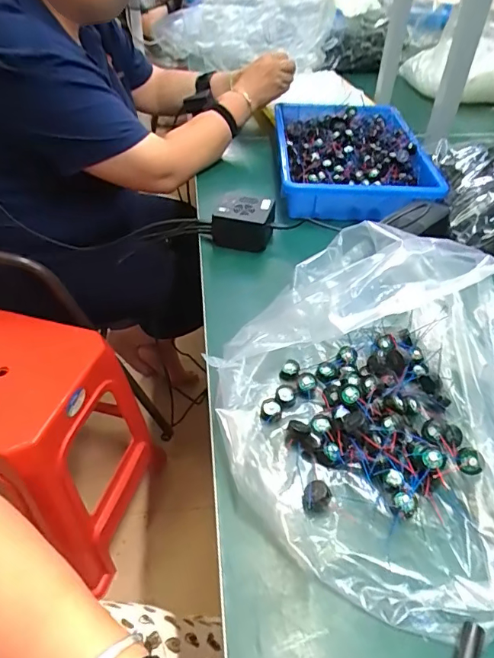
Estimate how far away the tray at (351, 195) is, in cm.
84.3
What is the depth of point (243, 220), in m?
0.64
